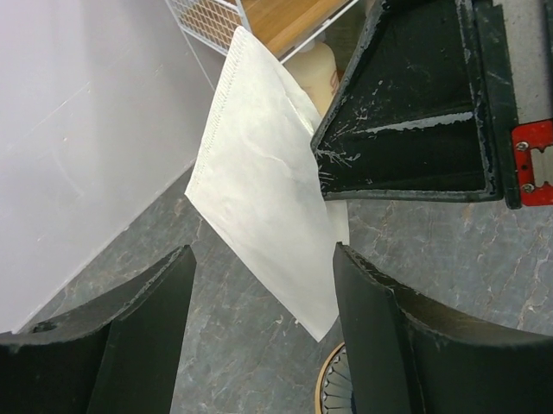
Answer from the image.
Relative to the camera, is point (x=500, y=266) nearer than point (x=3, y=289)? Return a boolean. true
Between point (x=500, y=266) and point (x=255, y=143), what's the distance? 43.6cm
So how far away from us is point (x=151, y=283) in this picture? About 10.2cm.
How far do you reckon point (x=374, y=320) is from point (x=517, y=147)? That's roughly 5.4cm.
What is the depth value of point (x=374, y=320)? 9.7cm or so.
